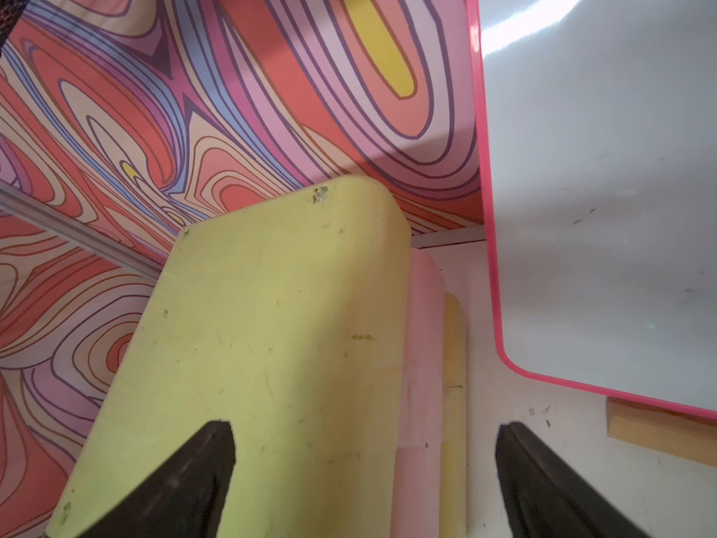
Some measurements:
The 3D distance between the surface at (308,306) and the surface at (423,216) comes to 304 millimeters.
Between the surface at (171,91) and the surface at (53,162), the nearer to the camera turns out to be the surface at (171,91).
The nearer to the camera, of the surface at (435,124) and the surface at (423,216), is the surface at (435,124).
Looking through the camera, the surface at (308,306) is about 151 millimeters away.
